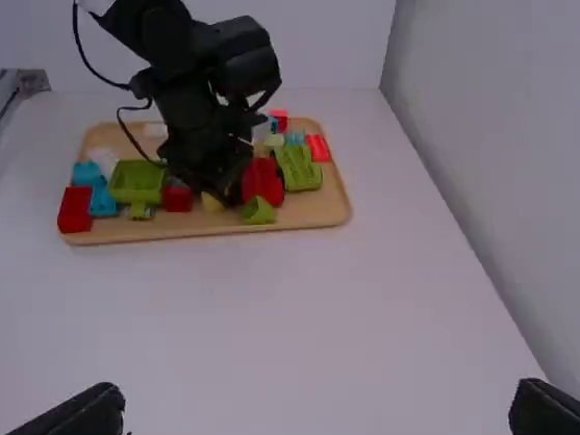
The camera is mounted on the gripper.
If you cut out the pale yellow block at (212, 205) and the red block at (73, 219) and pasted them in a row reversing their left-to-right order, which would be leftmost, the red block at (73, 219) or the pale yellow block at (212, 205)?
(A) the red block
(B) the pale yellow block
(B) the pale yellow block
Reading this photo right to left, which comes first, the green block at (302, 174) or the pale yellow block at (212, 205)?
(A) the green block
(B) the pale yellow block
(A) the green block
Which side of the green block at (302, 174) needs a block so the red block at (73, 219) can't slide sideways into it, left or right, from the camera's view?
(A) right
(B) left
(B) left
